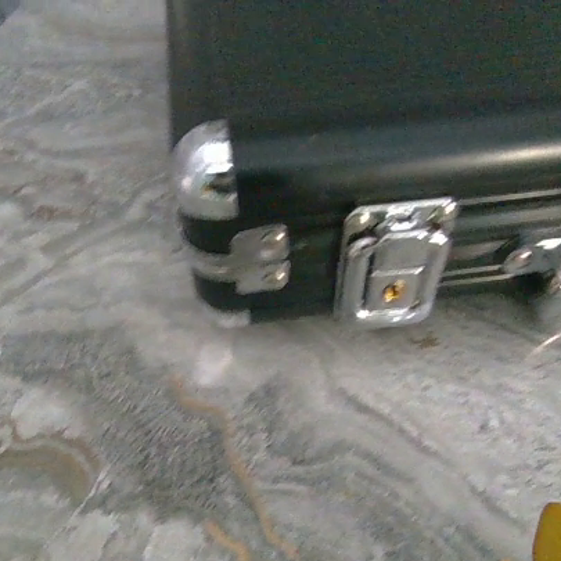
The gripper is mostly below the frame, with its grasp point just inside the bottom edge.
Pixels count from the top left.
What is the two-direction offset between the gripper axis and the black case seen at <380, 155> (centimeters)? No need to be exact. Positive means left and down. -3, -6
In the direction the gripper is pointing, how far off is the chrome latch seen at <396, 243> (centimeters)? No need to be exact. 6
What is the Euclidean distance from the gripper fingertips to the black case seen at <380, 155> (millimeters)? 85
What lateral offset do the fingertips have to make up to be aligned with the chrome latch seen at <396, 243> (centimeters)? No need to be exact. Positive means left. -3
